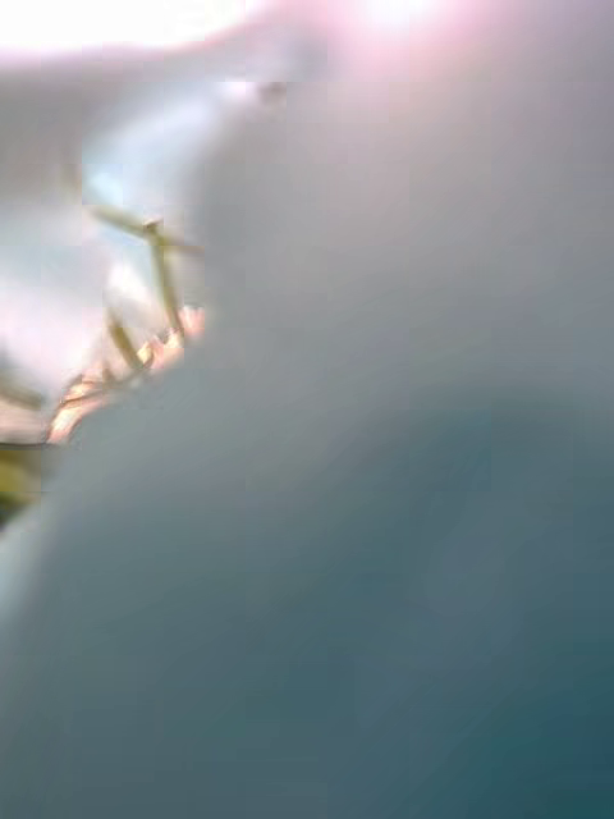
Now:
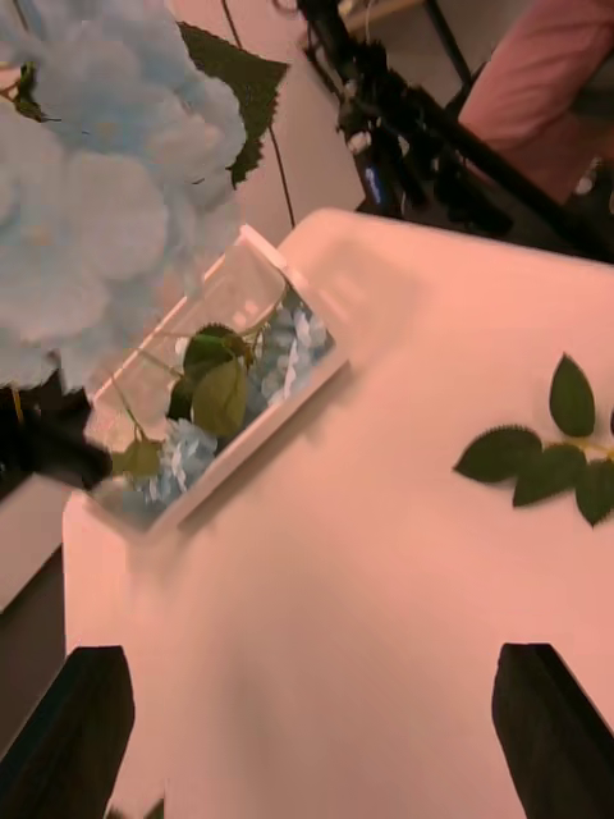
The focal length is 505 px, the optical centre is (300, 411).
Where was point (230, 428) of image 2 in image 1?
out of view
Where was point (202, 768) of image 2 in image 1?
out of view
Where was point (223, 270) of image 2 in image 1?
out of view
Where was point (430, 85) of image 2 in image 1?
out of view
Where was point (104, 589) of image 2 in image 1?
out of view
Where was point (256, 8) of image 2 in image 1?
out of view
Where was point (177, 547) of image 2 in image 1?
out of view
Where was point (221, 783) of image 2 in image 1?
out of view
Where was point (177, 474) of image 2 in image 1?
out of view
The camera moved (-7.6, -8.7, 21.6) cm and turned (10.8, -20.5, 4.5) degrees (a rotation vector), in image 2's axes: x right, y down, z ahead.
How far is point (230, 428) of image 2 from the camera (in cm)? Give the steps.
Same point in image 1: out of view, so can't triangulate
Depth ≈ 60.9 cm
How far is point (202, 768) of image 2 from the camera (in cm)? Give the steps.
Same point in image 1: out of view, so can't triangulate
Depth ≈ 42.3 cm
